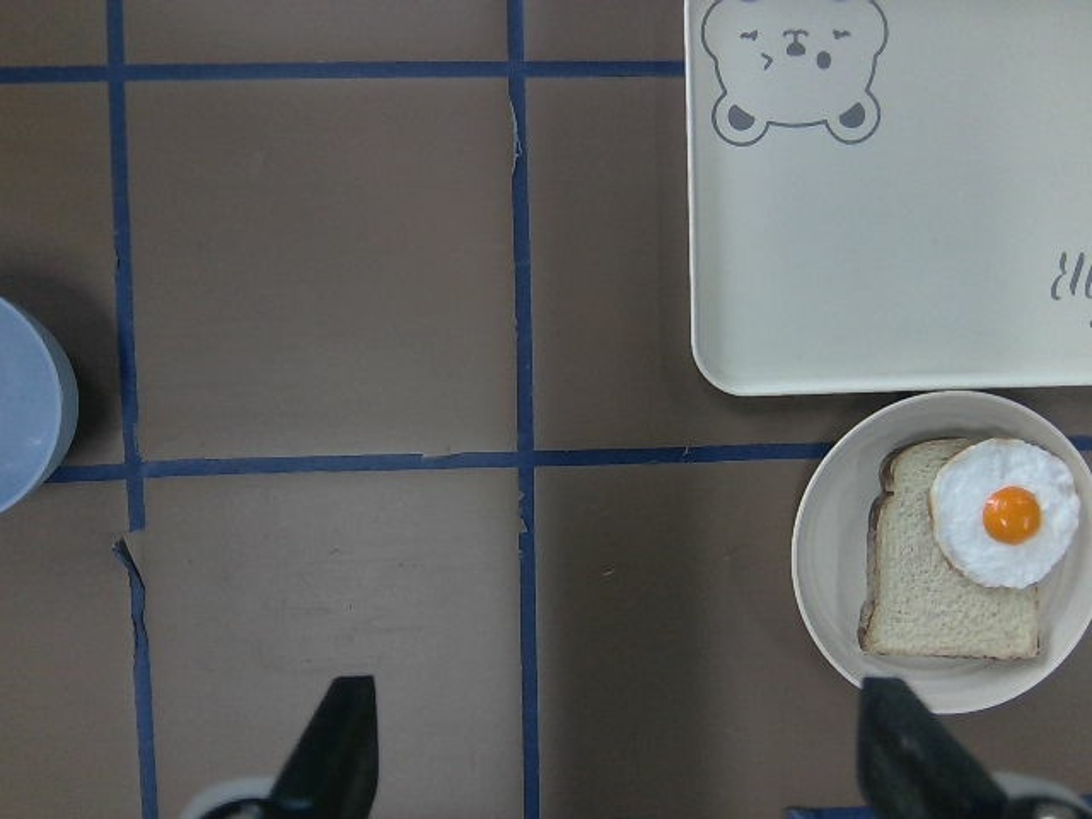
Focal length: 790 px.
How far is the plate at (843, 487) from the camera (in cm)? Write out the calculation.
True size ≈ 19.6 cm
Edges: (941, 393), (941, 712)
Size in the image = 712 - 393 = 319 px
Depth = focal length * true size / size in the image = 790 * 19.6 / 319 = 48.5 cm
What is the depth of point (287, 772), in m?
0.113
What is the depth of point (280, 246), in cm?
48.2
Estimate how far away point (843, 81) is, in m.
0.490
